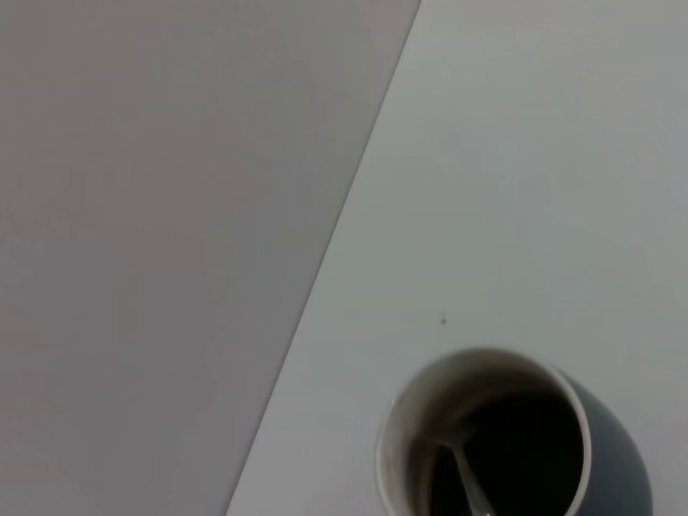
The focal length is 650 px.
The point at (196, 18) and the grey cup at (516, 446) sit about 26.7 centimeters from each other.
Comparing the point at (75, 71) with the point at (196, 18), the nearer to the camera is the point at (75, 71).
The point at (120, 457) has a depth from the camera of 32.4 centimeters.
